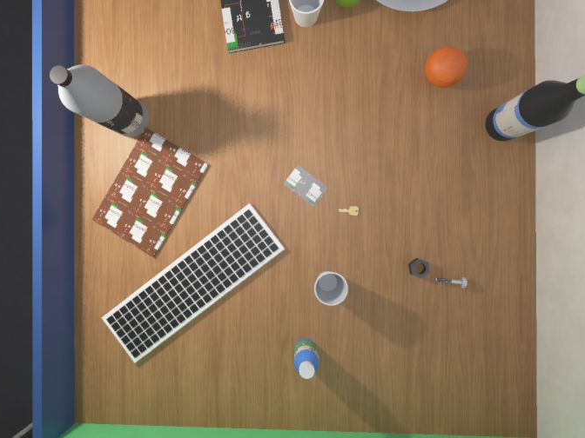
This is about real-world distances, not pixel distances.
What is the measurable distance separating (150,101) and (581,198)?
90.5 centimetres

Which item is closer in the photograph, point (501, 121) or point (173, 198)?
point (501, 121)

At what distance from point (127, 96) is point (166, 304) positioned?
462 mm

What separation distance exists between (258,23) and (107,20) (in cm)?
35.9

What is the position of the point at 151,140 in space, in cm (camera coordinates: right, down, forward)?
(-32.6, -18.1, 100.8)

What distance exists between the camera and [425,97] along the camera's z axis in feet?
3.310

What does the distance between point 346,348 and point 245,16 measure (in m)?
0.779

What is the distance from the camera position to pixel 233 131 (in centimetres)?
101.5

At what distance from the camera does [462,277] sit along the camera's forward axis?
3.247 feet

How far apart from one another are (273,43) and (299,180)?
31.5 cm

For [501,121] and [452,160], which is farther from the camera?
[452,160]

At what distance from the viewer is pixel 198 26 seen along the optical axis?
1.017m

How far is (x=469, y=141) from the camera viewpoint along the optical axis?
1.007 m

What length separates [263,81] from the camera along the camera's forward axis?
1.014m

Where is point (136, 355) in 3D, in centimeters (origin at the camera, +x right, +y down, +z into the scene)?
(-35.7, 31.3, 99.9)

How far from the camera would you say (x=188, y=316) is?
3.272ft

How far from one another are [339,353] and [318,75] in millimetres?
629

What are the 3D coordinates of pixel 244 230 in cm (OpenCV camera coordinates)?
(-11.0, 2.7, 99.8)

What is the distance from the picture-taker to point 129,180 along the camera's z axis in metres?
1.008

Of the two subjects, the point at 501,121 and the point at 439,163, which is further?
the point at 439,163

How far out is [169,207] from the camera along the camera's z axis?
39.64 inches
